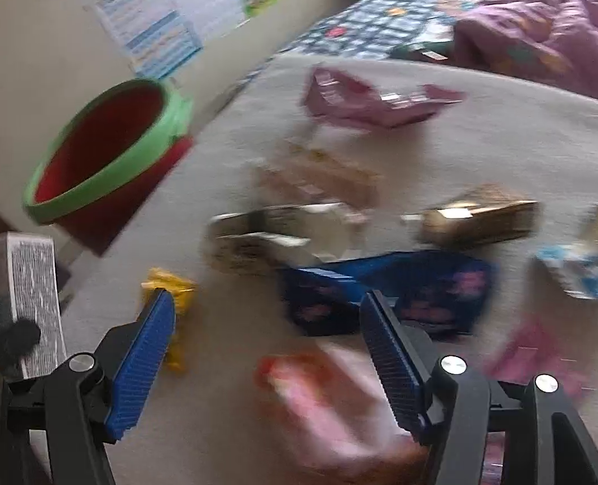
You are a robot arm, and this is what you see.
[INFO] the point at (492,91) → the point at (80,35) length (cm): 162
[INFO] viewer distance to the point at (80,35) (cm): 111
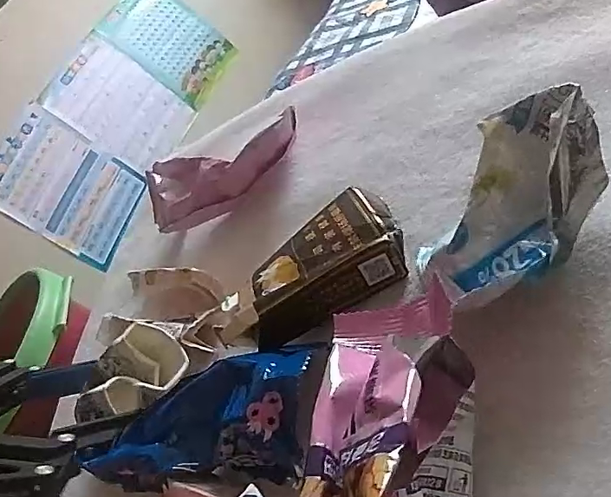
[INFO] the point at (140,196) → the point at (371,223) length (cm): 186
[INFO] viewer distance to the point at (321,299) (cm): 22
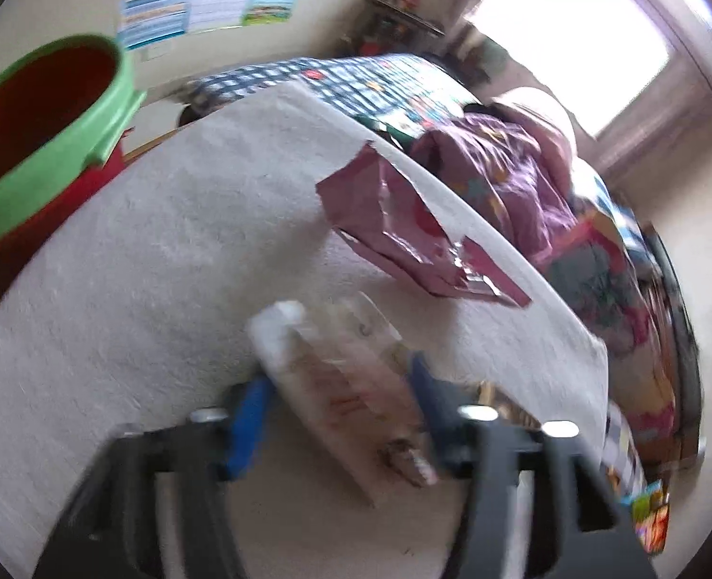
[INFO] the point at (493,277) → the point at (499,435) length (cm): 15
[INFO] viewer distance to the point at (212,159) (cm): 16
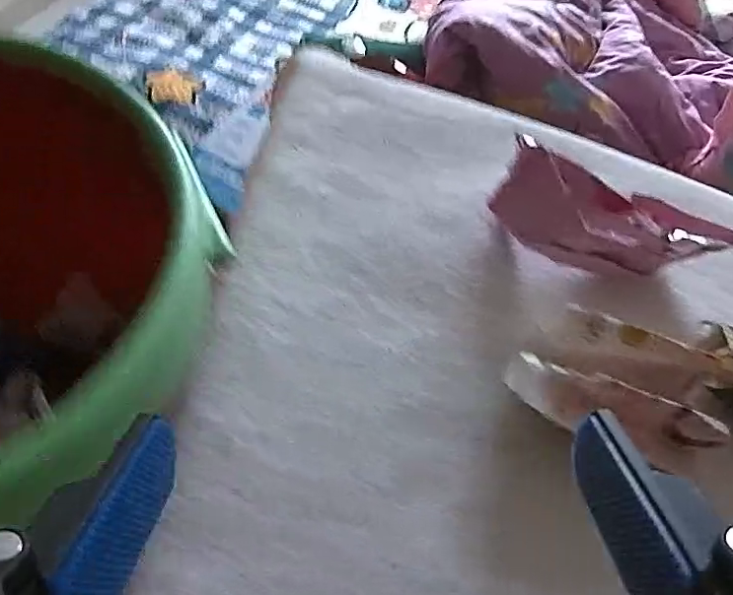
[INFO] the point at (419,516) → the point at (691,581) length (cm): 15
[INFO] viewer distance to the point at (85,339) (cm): 29
